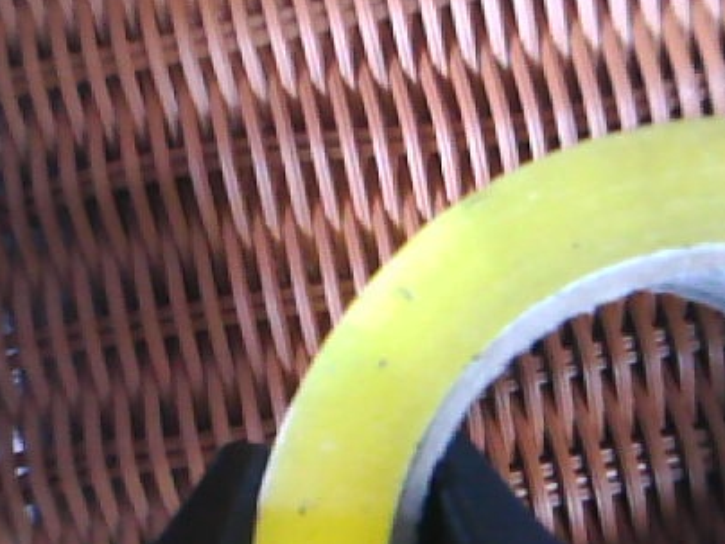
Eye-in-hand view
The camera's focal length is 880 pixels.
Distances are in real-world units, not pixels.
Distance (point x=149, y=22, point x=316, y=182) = 4.1 cm
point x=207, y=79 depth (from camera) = 16.2 cm
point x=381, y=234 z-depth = 15.7 cm
